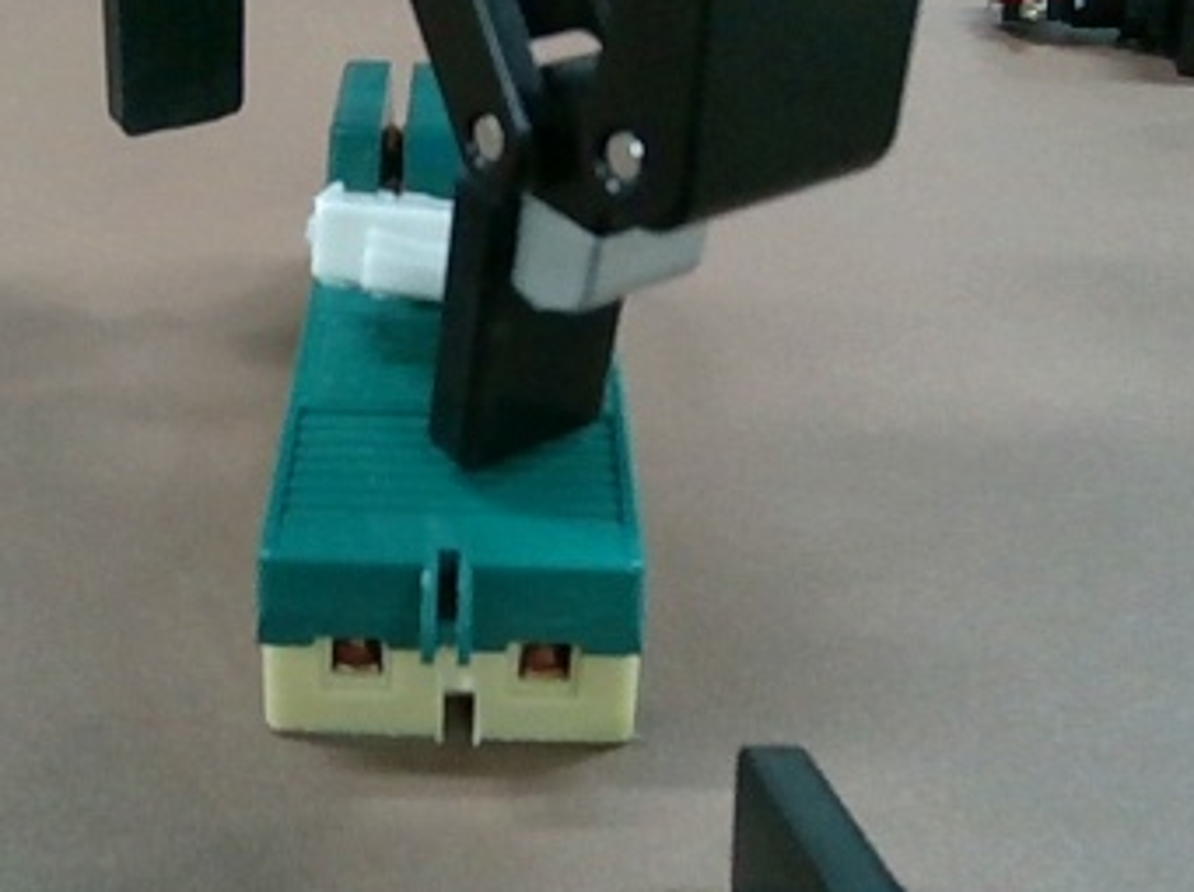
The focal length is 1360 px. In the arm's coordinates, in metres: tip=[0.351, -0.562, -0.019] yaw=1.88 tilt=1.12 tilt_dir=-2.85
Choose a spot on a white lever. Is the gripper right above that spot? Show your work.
White lever: pixel (393, 246)
Where the gripper would land: (345, 821)
Gap right in the picture ≈ 0.005 m
Gap up in the picture ≈ 0.038 m
Picture right, in the arm's axes = (cos(yaw), sin(yaw)) = (cos(1.88), sin(1.88)) = (-0.304, 0.953)
Picture up, in the arm's axes = (-sin(yaw), cos(yaw)) = (-0.953, -0.304)
Move = gap right × picture right + gap up × picture up = 0.005 × (-0.304, 0.953) + 0.038 × (-0.953, -0.304) = (-0.038, -0.007) m
Target = tip + move = (0.351, -0.562) + (-0.038, -0.007) = (0.313, -0.569) m
Distance to move = √((-0.038)² + (-0.007)²) = 0.039 m
Lined up (within 0.02 m)? 0.039 ≥ 0.02, so no
